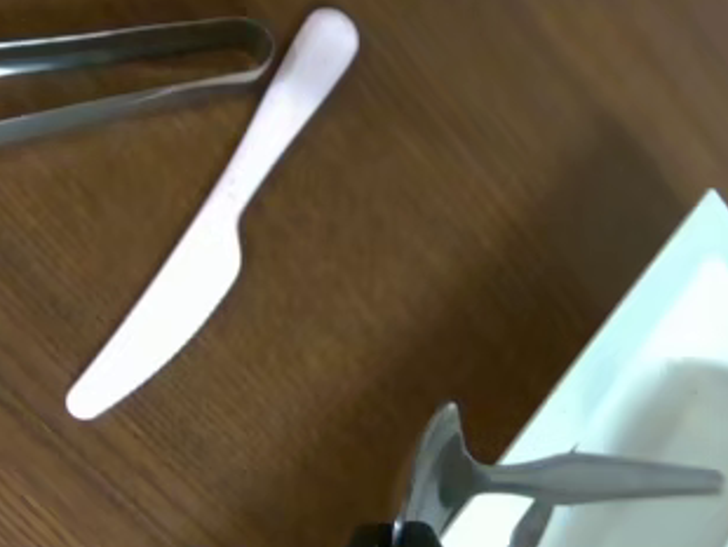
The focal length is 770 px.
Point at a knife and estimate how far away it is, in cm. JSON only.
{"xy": [174, 306], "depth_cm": 25.5}
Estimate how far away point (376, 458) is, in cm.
27.9
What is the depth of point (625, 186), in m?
0.358
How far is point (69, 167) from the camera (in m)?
0.249
